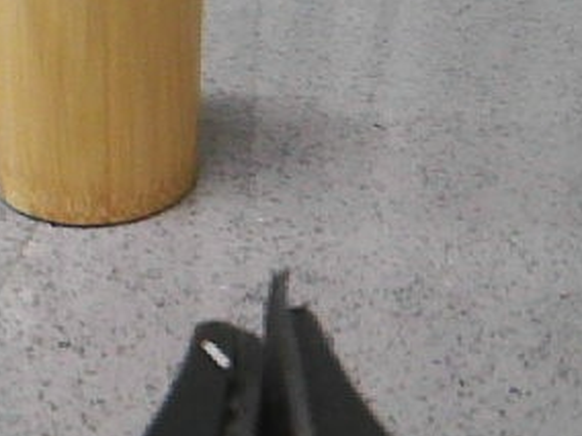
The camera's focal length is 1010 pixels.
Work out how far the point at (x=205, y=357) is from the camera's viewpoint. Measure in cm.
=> 10.3 cm
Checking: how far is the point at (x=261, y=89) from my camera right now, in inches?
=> 18.5 in
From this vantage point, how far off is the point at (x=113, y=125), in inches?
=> 13.7 in
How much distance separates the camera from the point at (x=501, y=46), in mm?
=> 527 mm
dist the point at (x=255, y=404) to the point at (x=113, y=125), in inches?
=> 10.4 in
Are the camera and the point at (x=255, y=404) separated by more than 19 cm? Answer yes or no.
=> no
